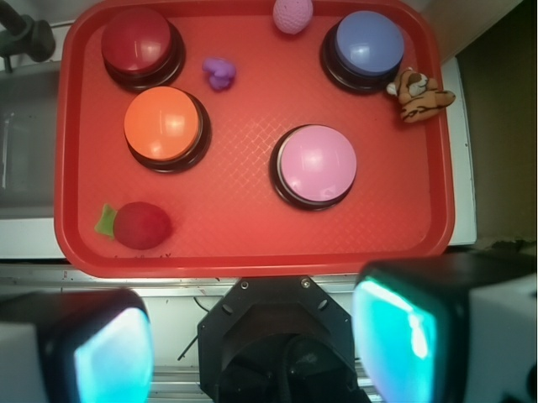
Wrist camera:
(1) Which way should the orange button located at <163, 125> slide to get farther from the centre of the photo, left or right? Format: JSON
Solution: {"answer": "left"}
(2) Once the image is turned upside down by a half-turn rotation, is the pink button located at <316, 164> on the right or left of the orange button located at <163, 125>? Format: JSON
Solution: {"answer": "left"}
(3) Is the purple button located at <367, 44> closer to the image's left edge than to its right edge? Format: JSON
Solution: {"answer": "no"}
